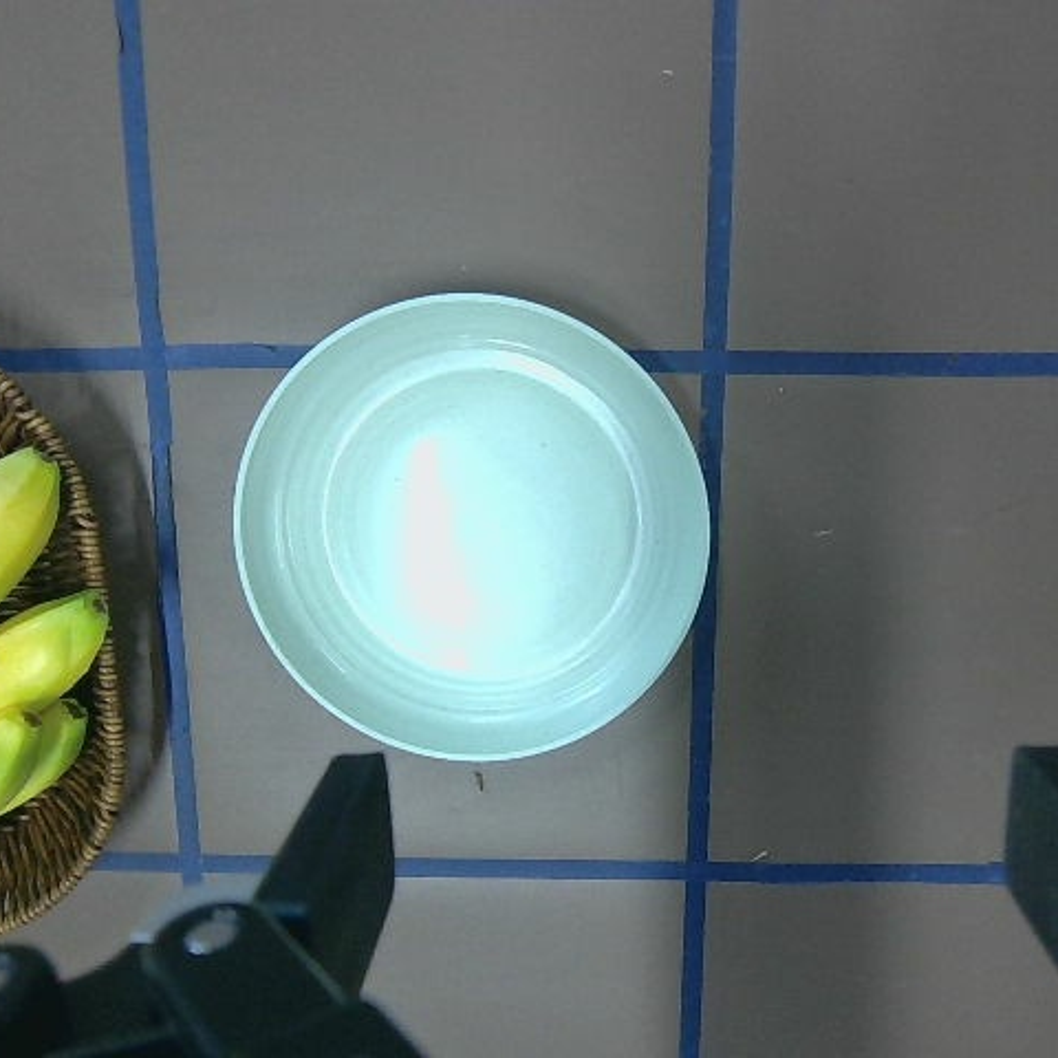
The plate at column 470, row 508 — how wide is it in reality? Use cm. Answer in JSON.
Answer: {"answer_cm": 20}
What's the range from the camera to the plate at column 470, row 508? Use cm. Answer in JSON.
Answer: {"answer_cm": 44}
